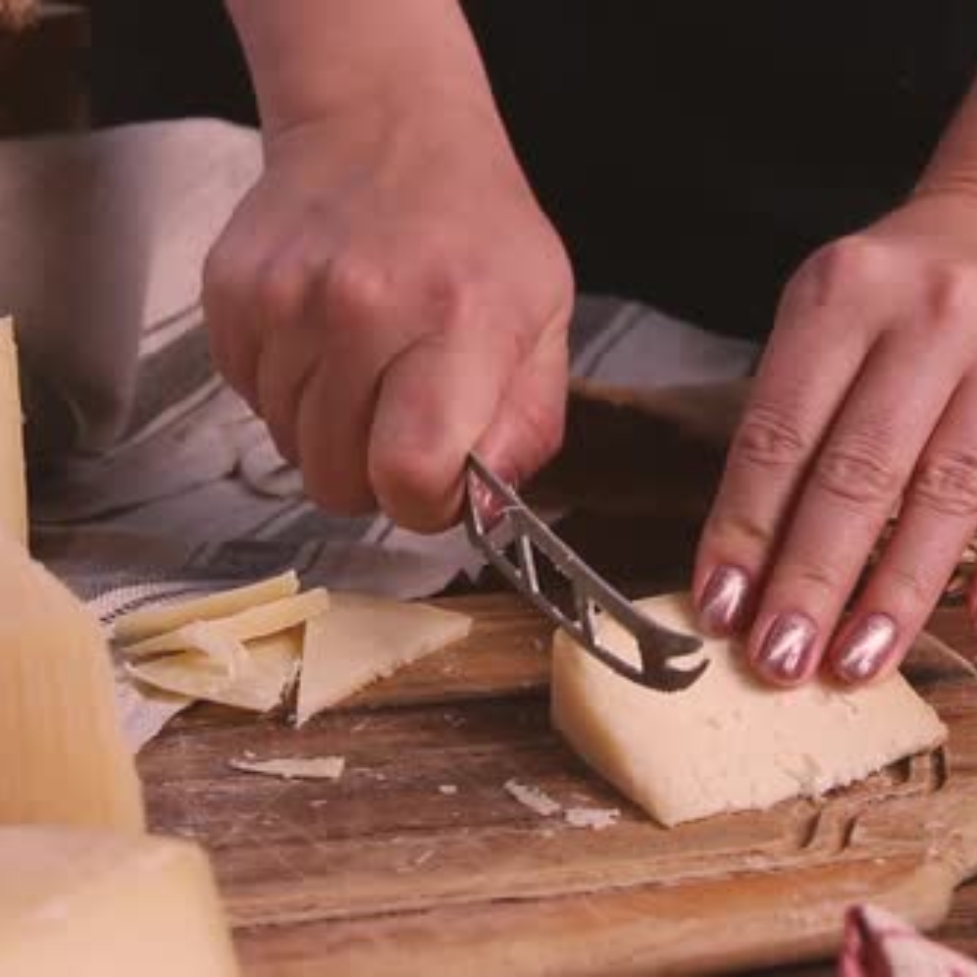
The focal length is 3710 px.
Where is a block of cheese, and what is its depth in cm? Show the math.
Pixel: (728, 728)
Opposite edges: (551, 710), (937, 745)
Apparent span = √((937 − 551)² + (745 − 710)²) = 388 px
True span ≈ 10.7 cm
Distance = focal length × true span ÷ apparent span = 3710 × 10.7 ÷ 388 = 102.3 cm
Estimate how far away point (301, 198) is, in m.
1.140
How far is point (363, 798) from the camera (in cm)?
102.2
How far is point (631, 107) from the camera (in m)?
1.475
